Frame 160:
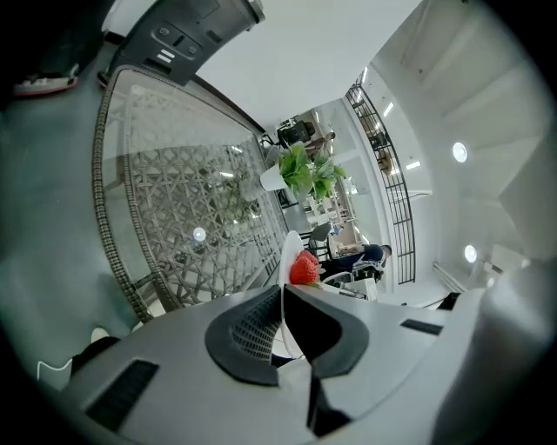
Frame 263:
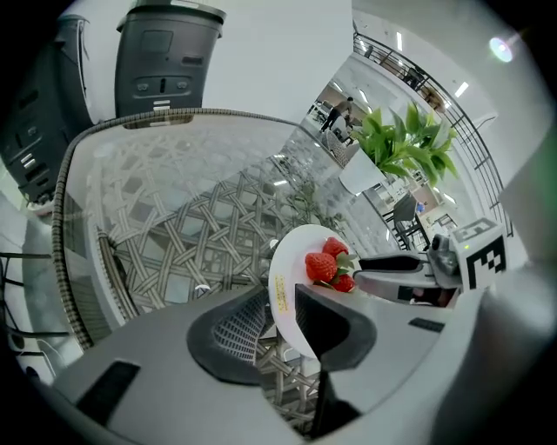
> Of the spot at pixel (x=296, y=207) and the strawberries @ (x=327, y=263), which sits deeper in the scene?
Probably the spot at pixel (x=296, y=207).
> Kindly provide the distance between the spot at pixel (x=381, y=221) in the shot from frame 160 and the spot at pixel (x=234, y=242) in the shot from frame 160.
It comes to 494.3 centimeters.
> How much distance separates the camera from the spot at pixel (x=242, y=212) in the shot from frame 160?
38.7 centimeters.
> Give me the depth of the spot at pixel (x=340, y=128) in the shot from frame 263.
Estimated at 181.1 centimeters.
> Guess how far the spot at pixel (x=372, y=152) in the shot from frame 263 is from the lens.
Estimated at 24.3 centimeters.
